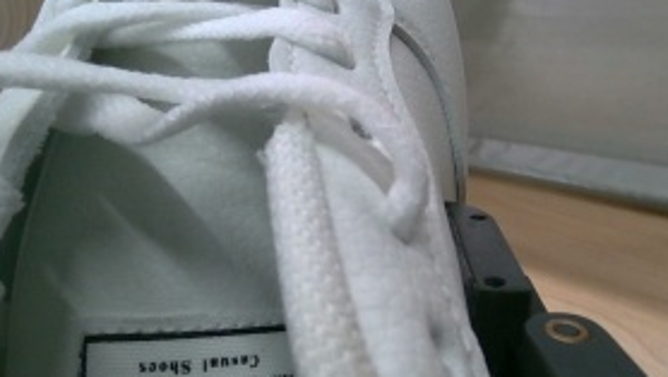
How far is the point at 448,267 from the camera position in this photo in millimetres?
79

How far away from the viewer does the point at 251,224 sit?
3.75 inches

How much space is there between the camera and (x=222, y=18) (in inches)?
3.84

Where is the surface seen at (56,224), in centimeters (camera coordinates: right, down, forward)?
(-4.9, 0.7, 9.8)

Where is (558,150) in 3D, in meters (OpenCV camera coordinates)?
(0.135, -0.023, 0.304)

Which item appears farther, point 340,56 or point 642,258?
point 642,258

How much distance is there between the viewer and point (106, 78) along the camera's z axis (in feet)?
0.285

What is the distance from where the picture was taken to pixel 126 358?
0.093 m

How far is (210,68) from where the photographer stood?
0.096 metres

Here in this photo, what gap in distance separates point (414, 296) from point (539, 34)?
1.229 feet

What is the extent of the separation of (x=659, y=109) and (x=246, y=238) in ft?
0.945

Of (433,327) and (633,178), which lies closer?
(433,327)

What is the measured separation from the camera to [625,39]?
1.112 feet

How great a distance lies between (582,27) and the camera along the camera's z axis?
14.45 inches

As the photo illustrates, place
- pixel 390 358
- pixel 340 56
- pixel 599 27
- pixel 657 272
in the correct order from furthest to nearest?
pixel 599 27 > pixel 657 272 > pixel 340 56 > pixel 390 358

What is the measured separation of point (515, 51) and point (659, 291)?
220 mm

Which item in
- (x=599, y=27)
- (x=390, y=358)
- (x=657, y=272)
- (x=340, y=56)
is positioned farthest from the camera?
(x=599, y=27)

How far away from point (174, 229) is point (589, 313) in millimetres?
210

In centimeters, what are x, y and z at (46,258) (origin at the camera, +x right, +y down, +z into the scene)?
(-5.1, 1.3, 9.8)

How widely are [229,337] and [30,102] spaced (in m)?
0.050

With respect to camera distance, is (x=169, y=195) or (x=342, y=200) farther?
(x=169, y=195)

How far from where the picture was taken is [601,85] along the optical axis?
1.058 feet

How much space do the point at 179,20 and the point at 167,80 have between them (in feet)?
0.046
